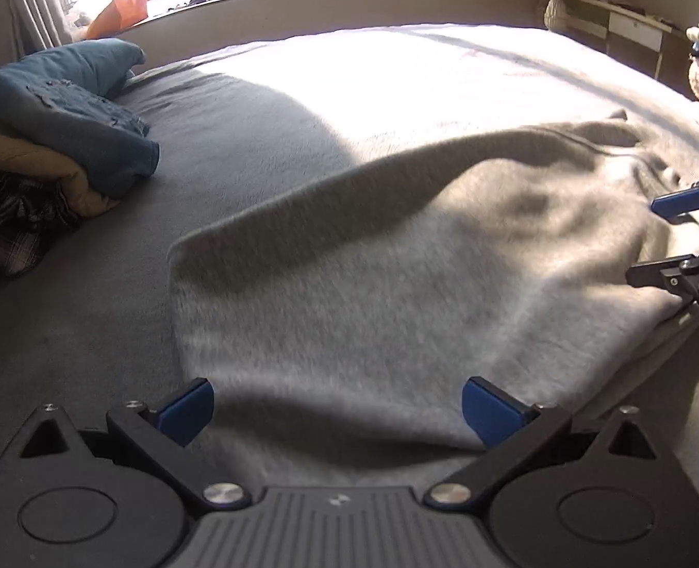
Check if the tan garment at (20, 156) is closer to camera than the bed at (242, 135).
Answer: Yes.
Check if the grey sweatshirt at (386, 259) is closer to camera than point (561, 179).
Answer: Yes.
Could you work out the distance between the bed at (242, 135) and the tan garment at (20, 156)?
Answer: About 25.2 cm.
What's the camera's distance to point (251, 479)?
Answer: About 13.8 cm.
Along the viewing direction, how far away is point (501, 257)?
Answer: About 21.9 cm.
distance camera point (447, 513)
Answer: About 5.5 cm.
